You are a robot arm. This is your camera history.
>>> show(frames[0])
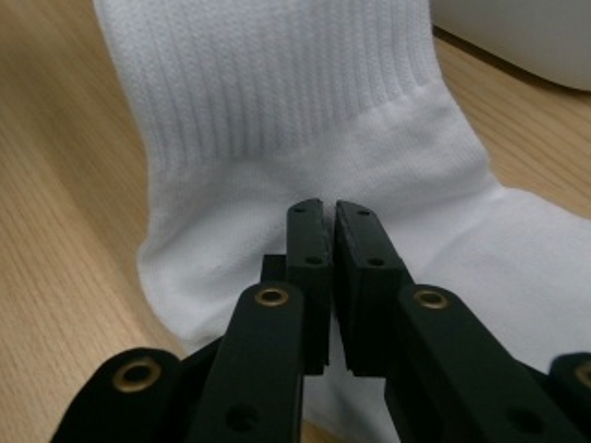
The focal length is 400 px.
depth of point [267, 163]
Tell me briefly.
Roughly 10.2 cm from the viewpoint.
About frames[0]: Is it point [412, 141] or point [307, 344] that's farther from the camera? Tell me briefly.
point [412, 141]
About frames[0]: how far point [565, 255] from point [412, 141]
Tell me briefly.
Somewhere around 4.6 cm.
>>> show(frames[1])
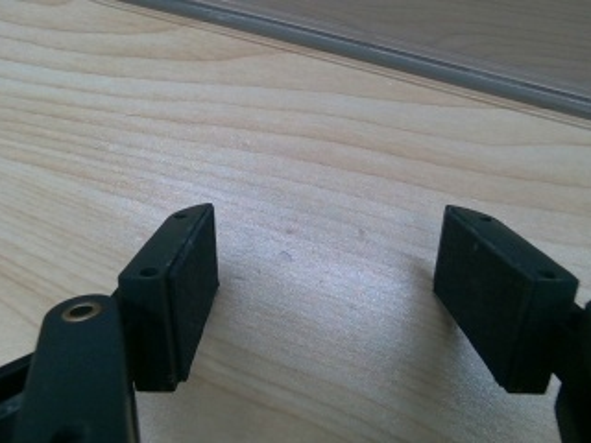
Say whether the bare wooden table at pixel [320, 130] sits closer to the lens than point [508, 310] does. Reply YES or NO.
NO
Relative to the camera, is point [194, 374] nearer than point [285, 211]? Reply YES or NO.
YES
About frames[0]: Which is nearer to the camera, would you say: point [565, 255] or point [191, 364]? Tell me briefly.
Point [191, 364] is nearer.
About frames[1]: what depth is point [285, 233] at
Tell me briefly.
11.8 cm.
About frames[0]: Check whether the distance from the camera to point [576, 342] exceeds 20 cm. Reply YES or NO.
NO
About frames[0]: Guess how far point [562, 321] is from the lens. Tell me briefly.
About 8.8 cm from the camera.
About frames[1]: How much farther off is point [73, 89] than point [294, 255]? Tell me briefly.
About 3.0 cm.
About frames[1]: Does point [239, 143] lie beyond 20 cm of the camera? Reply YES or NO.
NO
